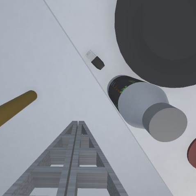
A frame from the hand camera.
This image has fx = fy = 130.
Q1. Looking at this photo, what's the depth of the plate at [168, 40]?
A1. 22.8 cm

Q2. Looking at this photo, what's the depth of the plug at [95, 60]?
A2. 21.6 cm

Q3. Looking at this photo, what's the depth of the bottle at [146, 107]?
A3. 12.3 cm

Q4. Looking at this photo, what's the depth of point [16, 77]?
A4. 99.5 cm

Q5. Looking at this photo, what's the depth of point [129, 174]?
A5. 134.8 cm

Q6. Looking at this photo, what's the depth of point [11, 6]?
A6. 86.6 cm

